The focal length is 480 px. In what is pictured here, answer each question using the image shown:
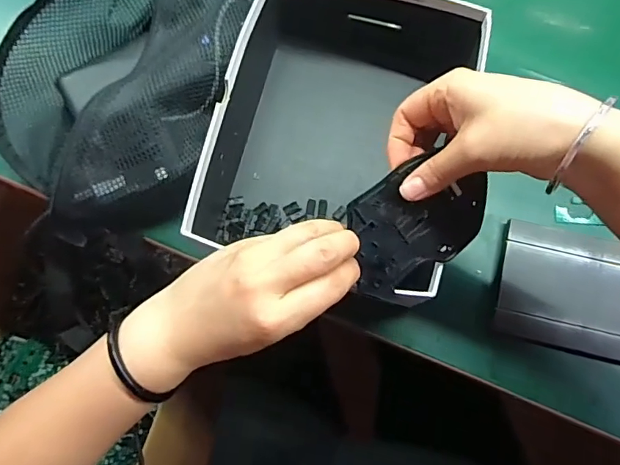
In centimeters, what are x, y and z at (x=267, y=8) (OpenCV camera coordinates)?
(-3.7, -19.6, 41.7)

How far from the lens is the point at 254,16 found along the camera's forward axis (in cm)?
39.3

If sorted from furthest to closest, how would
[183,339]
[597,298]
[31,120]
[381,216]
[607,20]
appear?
1. [607,20]
2. [31,120]
3. [597,298]
4. [381,216]
5. [183,339]

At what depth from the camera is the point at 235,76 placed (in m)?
0.384

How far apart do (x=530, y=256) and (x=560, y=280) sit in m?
0.033

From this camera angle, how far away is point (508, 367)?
403 mm

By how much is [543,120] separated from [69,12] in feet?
1.308

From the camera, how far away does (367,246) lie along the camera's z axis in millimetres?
313

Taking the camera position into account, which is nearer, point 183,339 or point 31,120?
point 183,339

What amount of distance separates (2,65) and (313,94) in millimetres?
284

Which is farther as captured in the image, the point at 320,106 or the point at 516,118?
the point at 320,106

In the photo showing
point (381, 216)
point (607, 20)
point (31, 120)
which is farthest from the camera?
point (607, 20)

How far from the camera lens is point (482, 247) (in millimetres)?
422

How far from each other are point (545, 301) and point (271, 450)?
301mm

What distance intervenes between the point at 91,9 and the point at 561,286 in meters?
0.475

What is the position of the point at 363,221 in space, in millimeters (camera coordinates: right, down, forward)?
(35, -7, 309)

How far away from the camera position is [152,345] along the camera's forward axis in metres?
0.291

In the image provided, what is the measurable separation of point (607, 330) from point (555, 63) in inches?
19.70

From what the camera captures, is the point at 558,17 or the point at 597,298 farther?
the point at 558,17

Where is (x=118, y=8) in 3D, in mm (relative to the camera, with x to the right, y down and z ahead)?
(-171, -200, 428)

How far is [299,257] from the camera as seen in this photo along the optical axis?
10.18 inches

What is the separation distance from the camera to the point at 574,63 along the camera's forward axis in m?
0.714

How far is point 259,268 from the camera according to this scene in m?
0.262
